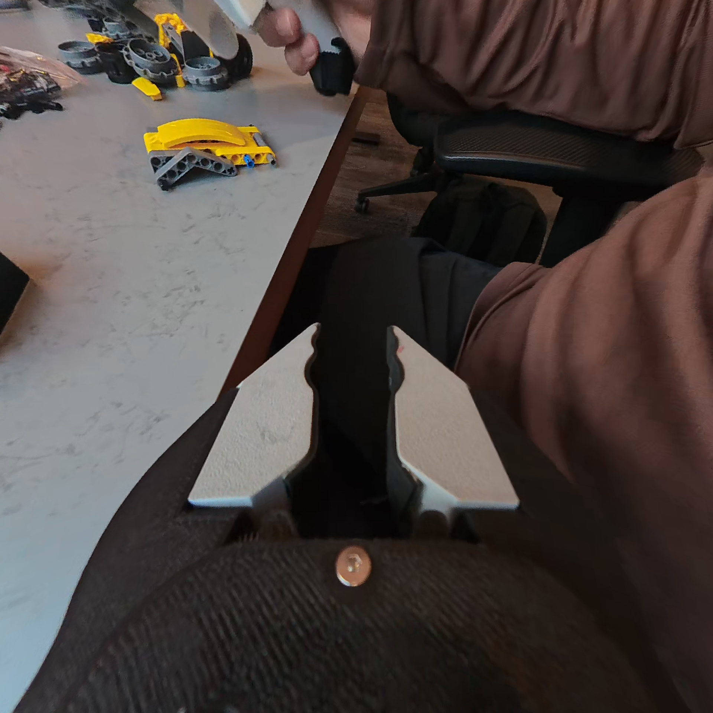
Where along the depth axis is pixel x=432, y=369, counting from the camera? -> It's about 4.0 inches away.
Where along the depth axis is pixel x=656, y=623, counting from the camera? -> It's about 3.7 inches away.
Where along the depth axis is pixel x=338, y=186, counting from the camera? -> It's about 54.5 inches away.
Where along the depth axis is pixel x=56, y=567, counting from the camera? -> It's about 3.7 inches away.
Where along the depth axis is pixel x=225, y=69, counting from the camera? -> It's about 10.8 inches away.
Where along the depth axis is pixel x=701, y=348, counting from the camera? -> It's about 3.8 inches away.
